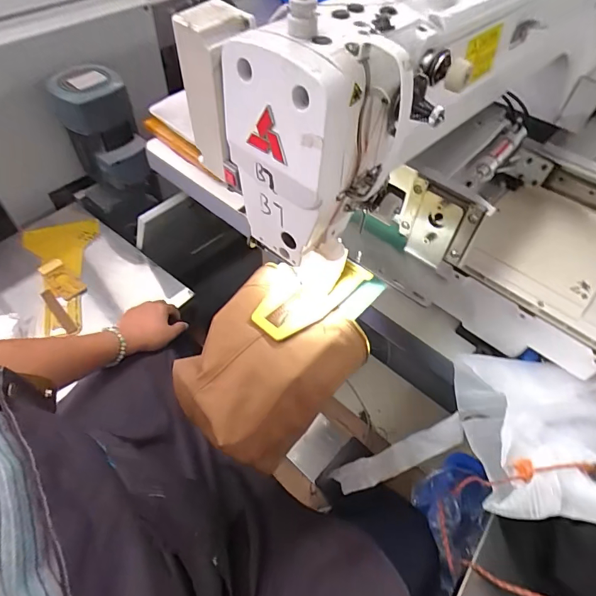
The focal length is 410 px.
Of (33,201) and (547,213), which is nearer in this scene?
(547,213)

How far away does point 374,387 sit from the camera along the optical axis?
3.932 feet

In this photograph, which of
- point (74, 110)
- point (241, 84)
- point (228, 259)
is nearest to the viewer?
point (241, 84)

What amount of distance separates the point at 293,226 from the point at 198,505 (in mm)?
353

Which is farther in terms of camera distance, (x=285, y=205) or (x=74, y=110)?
(x=74, y=110)

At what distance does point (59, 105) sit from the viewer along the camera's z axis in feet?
2.87

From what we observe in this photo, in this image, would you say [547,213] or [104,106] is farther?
[104,106]

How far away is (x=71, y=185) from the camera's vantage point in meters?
1.08

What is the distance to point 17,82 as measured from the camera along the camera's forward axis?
874 millimetres

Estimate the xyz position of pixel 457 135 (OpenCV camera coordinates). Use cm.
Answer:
(17.3, -17.7, 45.0)

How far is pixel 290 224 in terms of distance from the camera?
343 mm

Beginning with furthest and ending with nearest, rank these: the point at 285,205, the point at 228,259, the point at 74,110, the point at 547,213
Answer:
the point at 228,259, the point at 74,110, the point at 547,213, the point at 285,205

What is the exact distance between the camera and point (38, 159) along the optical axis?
1017mm

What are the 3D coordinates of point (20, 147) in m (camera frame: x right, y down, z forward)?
(-0.669, -0.363, 0.996)

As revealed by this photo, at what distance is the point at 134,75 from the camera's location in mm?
1083

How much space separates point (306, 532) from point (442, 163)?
19.76 inches

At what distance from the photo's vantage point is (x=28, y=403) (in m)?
0.30

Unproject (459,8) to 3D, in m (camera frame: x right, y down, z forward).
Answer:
(0.129, -0.231, 0.330)

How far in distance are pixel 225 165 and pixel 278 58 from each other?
12.5 cm

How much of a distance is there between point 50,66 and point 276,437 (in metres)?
0.92

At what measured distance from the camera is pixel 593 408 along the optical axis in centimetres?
47.9

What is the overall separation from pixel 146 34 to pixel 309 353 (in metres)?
1.01

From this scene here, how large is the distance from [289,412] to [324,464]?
2.272 feet
